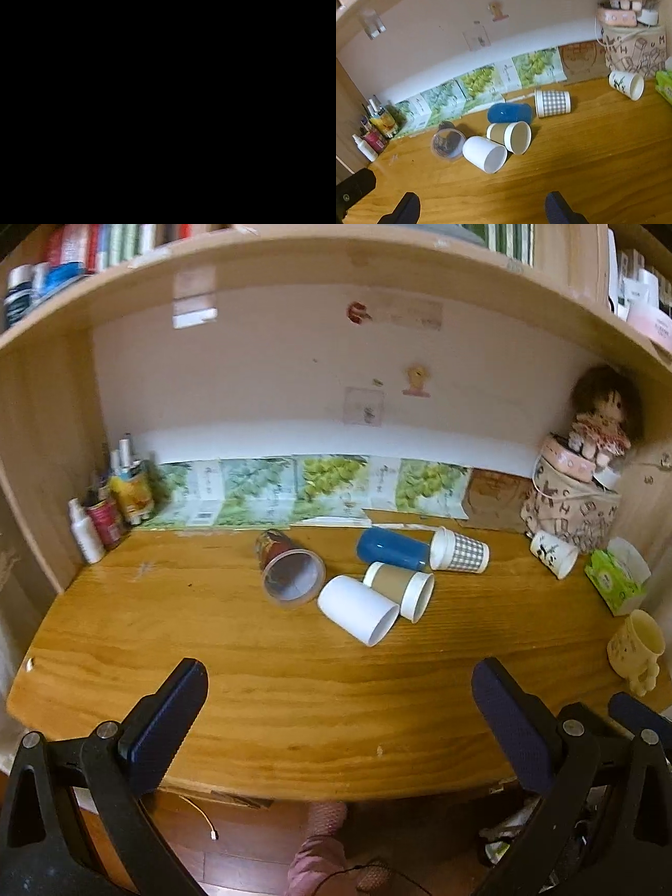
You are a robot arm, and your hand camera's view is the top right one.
I need the width of the white cup at pixel (484, 155). In millimeters, please. Just the number. -> 59
How far off is the brown paper cup at pixel (509, 137) from whoever took this picture? In millimeters, please. Just the number. -> 387
Find the distance between the white cup at pixel (484, 155) and the camera. In millimeters, please. Just the number. -> 380
length the white cup at pixel (484, 155) please
In millimeters, please. Just the number. -> 94
